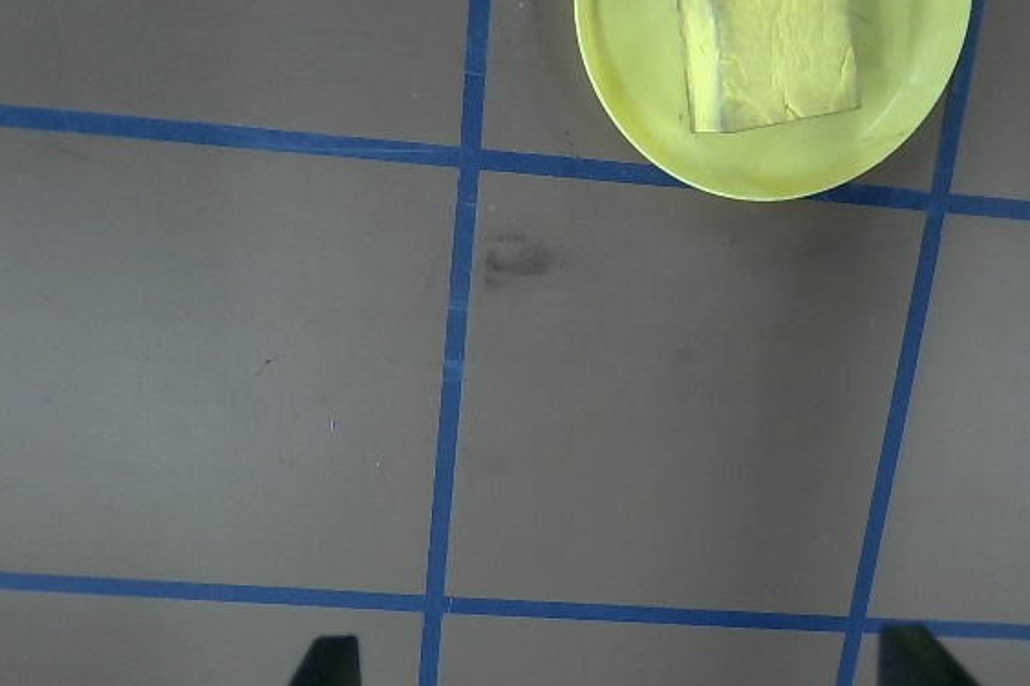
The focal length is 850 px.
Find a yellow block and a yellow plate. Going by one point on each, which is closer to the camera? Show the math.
Yellow block: pixel (769, 46), depth ~ 34.6 cm
Yellow plate: pixel (635, 4), depth ~ 39.4 cm
Compare the depths: 34.6 < 39.4
Closer: yellow block
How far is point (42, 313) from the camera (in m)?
0.41
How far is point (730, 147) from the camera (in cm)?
40.8
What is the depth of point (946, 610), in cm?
48.1
